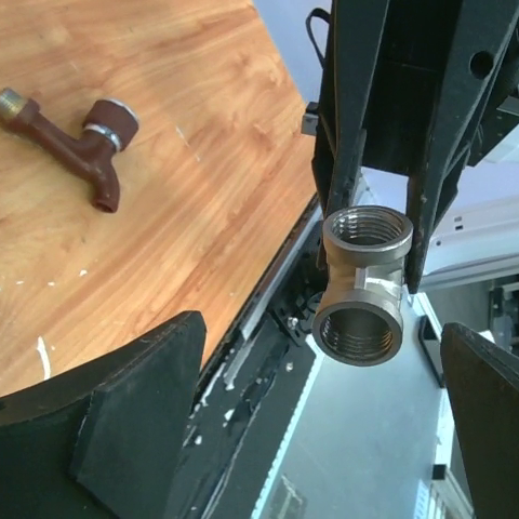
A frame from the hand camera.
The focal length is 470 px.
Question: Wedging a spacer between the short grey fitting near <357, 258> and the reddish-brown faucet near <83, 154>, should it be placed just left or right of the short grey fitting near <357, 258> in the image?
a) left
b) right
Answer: a)

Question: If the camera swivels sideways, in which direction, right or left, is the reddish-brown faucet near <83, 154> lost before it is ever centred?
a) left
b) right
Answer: b)

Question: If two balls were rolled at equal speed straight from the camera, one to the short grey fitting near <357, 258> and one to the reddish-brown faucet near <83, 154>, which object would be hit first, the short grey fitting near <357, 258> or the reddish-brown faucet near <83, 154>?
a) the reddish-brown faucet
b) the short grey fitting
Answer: b)

